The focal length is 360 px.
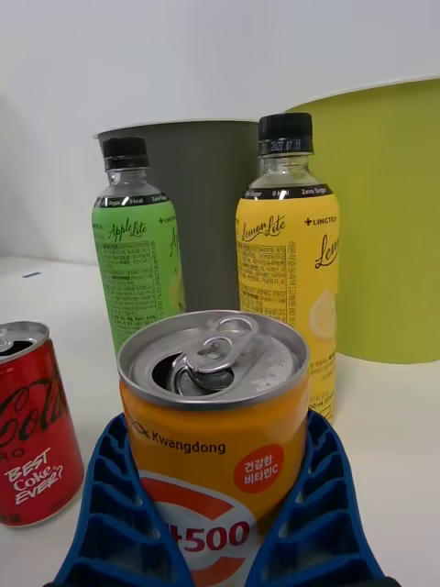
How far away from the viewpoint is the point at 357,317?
0.334m

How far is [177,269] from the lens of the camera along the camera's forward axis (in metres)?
0.287

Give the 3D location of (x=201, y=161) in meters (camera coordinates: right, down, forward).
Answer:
(-0.018, -0.136, 0.370)

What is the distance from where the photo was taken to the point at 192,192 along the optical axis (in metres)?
0.379

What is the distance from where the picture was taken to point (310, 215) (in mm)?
195

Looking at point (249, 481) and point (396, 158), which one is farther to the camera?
point (396, 158)

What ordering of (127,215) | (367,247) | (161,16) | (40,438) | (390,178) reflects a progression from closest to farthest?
(40,438) → (127,215) → (390,178) → (367,247) → (161,16)

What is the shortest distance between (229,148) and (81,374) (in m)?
0.279

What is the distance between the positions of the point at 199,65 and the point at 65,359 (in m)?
0.445

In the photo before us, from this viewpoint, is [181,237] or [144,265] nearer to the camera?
[144,265]

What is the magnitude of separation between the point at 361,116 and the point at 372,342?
19.5 cm

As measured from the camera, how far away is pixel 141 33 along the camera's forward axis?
1.796ft

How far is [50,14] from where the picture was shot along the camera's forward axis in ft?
2.057

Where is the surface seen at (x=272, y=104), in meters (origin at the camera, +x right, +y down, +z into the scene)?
(0.073, -0.256, 0.480)

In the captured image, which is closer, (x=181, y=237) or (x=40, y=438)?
(x=40, y=438)

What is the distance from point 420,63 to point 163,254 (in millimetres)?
359

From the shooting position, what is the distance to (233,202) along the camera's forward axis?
40.2cm

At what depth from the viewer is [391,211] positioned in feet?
0.931

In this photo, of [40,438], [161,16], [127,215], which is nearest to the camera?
[40,438]

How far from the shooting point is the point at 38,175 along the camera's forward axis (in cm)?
79.3

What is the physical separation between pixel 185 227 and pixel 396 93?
0.739ft

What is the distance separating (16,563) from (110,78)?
2.183ft

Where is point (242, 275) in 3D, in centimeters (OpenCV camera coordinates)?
(1.5, -1.2, 22.4)
